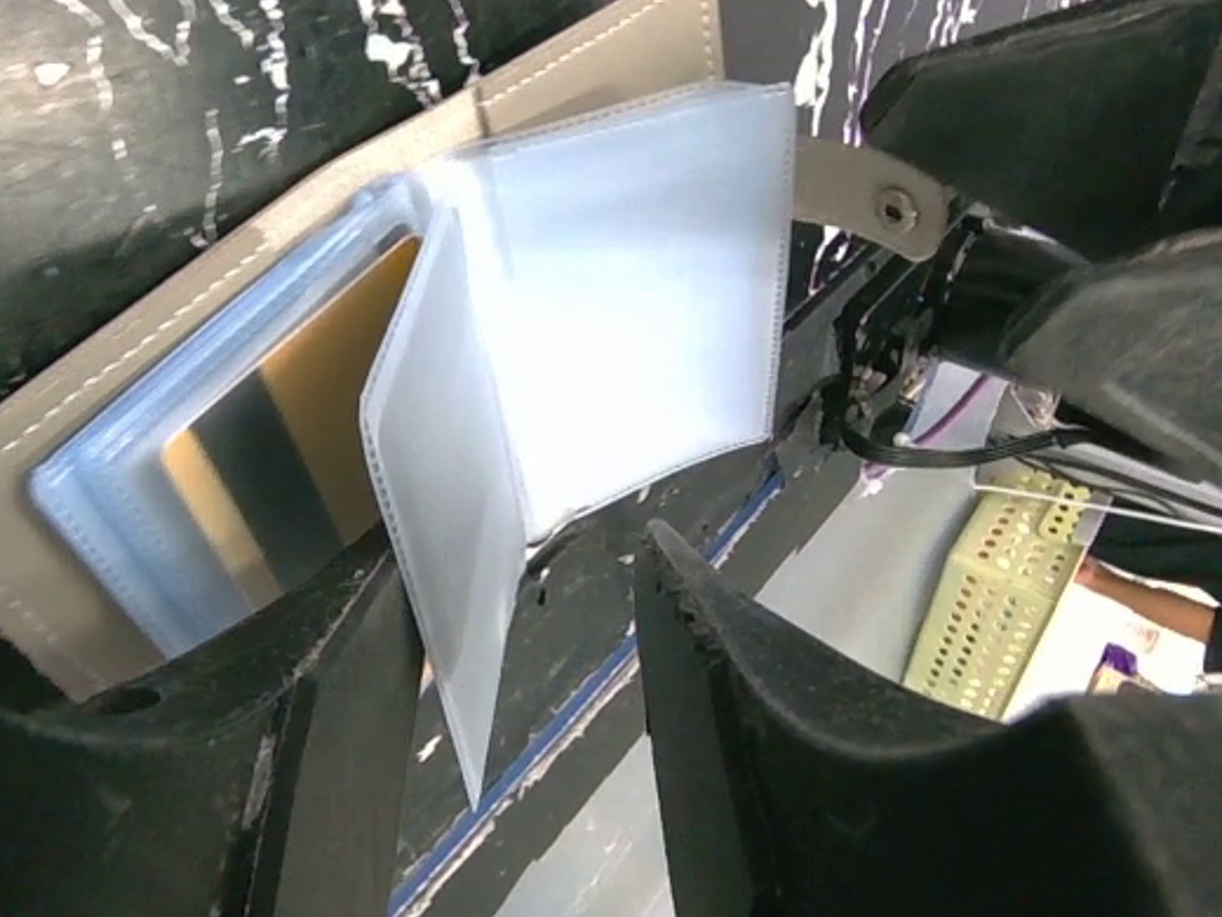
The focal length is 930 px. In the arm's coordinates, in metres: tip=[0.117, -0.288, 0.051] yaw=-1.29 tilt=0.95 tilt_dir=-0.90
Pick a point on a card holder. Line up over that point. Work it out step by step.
Card holder: at (586, 337)
Going straight down, the gripper lands at: (474, 510)
Gap right in the image ≈ 0.043 m
Gap up in the image ≈ 0.013 m
Image right, in the arm's axes = (cos(yaw), sin(yaw)) = (cos(-1.29), sin(-1.29)) = (0.277, -0.961)
Image up, in the arm's axes = (-sin(yaw), cos(yaw)) = (0.961, 0.277)
Move = gap right × image right + gap up × image up = 0.043 × (0.277, -0.961) + 0.013 × (0.961, 0.277) = (0.024, -0.038) m
Goal = tip + move = (0.117, -0.288) + (0.024, -0.038) = (0.141, -0.326) m
Length of the move = √(0.024² + (-0.038)²) = 0.045 m
Lined up to begin with (within 0.02 m)? 0.045 ≥ 0.02, so no
